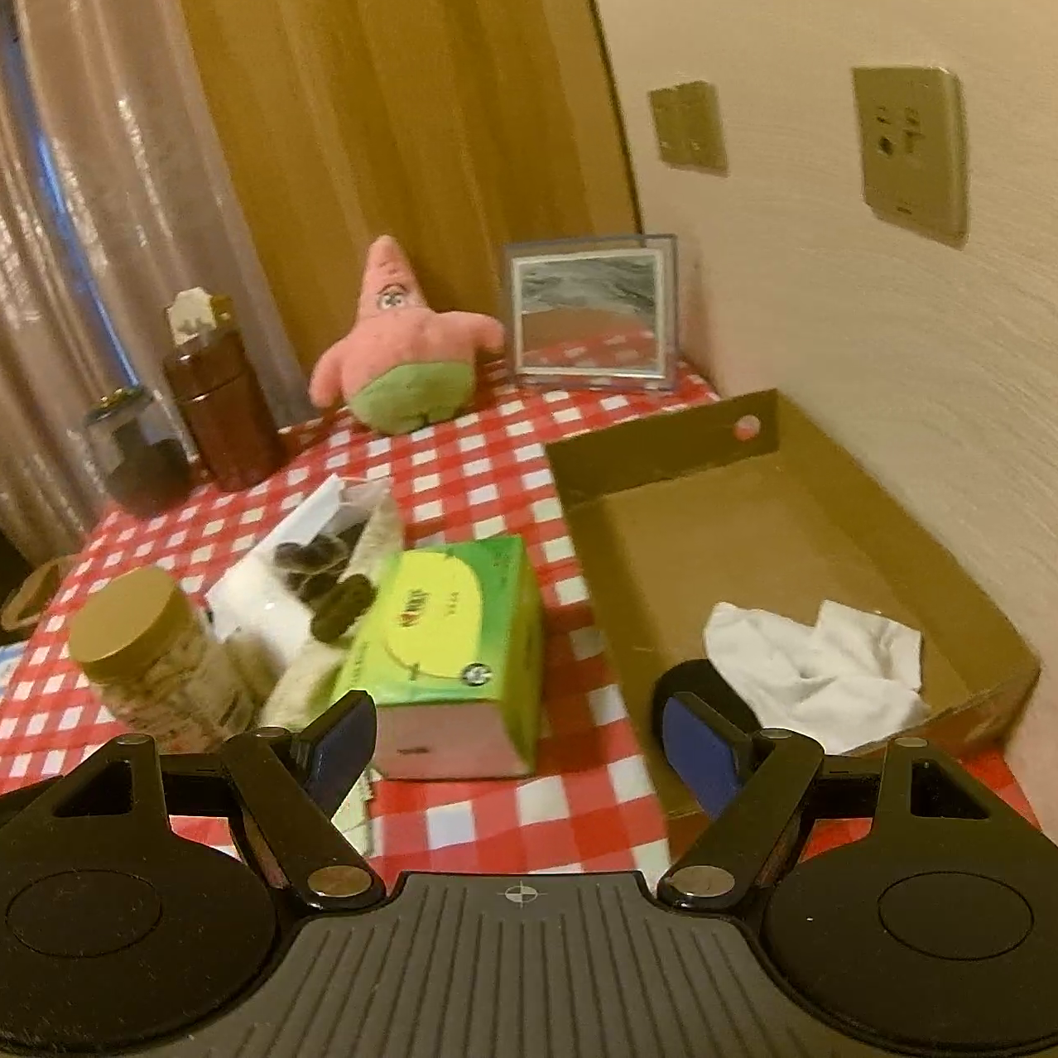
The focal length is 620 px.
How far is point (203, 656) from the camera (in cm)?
36.8
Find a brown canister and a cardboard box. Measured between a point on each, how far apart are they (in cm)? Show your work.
Brown canister: pixel (141, 645), depth ~ 32.4 cm
Cardboard box: pixel (449, 645), depth ~ 32.5 cm
Difference across the image ~ 19.2 cm
Depth difference = 32.5 - 32.4 = 0.1 cm
Total distance = sqrt(difference across the image**2 + depth difference**2) = sqrt(19.2**2 + 0.1**2) = 19.2 cm
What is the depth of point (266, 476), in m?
0.748
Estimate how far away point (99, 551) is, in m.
0.709
